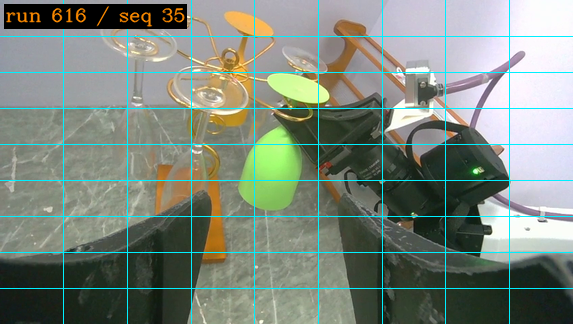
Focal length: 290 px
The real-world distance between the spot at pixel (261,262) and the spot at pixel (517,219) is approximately 0.401 m.
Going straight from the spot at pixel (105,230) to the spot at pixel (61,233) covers 0.060 m.
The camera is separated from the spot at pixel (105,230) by 0.488 m.
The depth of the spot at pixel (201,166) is 0.343 m.
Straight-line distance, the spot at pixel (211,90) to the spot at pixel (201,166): 0.102 m.
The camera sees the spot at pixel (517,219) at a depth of 0.323 m.
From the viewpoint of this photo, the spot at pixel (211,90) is 0.277 m away.
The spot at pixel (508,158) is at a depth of 0.643 m.
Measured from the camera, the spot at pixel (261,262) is 0.550 m away.
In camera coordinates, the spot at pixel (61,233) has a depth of 0.459 m.
